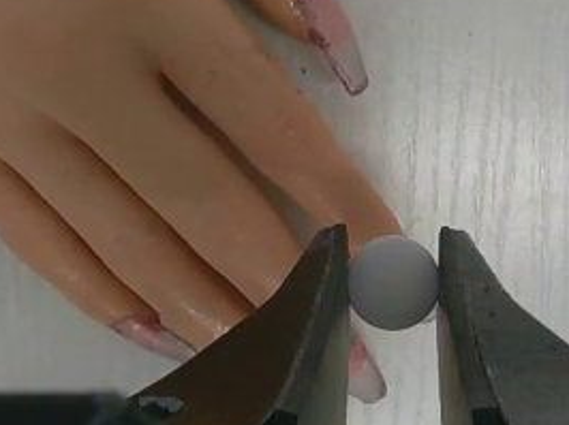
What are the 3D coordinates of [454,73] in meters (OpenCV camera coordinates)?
(0.039, -0.032, 0.190)

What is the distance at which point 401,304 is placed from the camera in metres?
0.132

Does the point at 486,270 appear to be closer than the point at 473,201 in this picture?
Yes

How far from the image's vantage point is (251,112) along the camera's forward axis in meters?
0.168

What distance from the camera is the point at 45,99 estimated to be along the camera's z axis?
16.3 centimetres

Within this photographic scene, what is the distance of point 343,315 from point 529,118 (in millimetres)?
99

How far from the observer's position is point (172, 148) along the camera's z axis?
0.552ft

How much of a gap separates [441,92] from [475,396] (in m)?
0.121

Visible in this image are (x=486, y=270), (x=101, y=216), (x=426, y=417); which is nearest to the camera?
(x=486, y=270)

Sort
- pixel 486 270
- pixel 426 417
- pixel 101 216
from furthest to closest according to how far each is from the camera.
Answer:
1. pixel 426 417
2. pixel 101 216
3. pixel 486 270

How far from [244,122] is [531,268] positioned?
79 mm

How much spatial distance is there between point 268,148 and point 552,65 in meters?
0.072

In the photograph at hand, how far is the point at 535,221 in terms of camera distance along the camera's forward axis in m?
0.196

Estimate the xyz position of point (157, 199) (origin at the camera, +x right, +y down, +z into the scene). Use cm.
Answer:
(-2.5, -0.3, 17.2)

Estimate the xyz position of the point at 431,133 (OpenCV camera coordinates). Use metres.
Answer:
(0.034, -0.018, 0.192)

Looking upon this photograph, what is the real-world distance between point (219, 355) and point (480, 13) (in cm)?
12.3

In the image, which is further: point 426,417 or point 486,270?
point 426,417

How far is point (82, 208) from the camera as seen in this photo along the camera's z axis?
0.175 metres

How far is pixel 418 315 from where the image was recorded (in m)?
0.133

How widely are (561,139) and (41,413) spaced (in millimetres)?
174

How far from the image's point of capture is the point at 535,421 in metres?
0.070

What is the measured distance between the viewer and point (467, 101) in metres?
0.191
